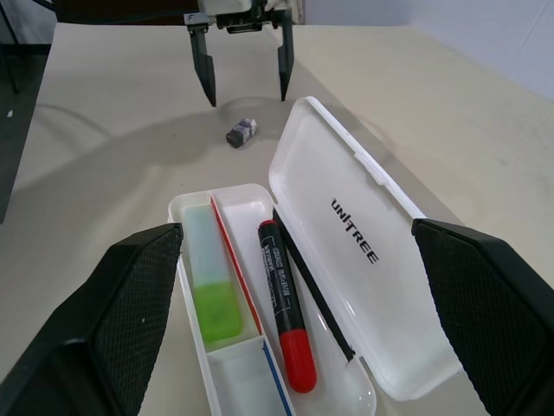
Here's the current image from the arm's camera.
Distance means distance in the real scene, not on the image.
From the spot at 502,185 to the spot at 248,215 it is 0.305 m.
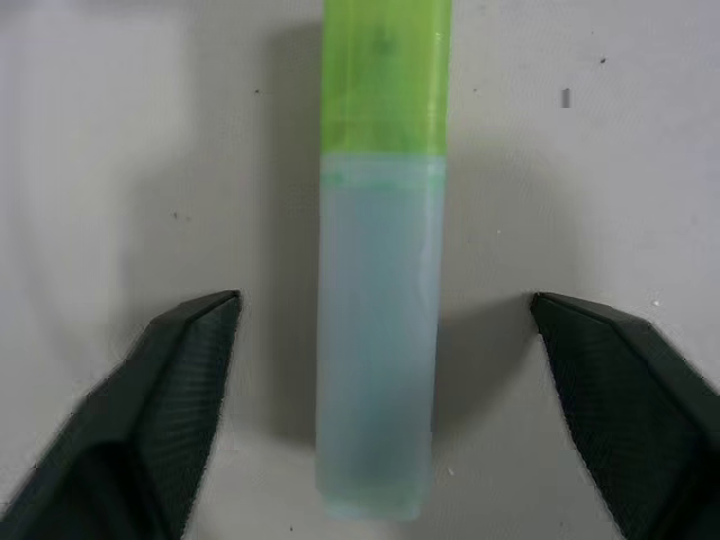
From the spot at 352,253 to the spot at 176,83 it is 0.061 m.
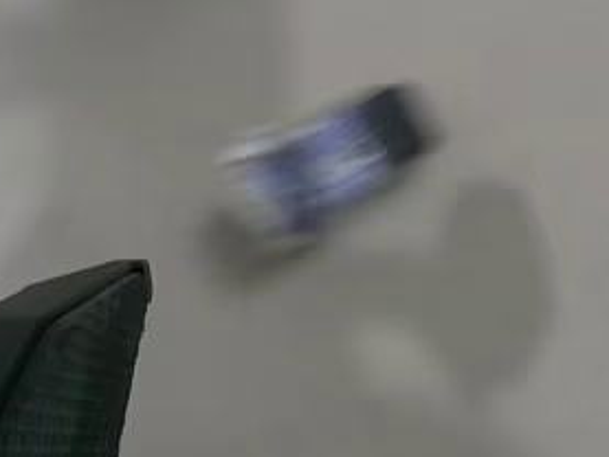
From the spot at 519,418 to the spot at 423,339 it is 0.028 m.
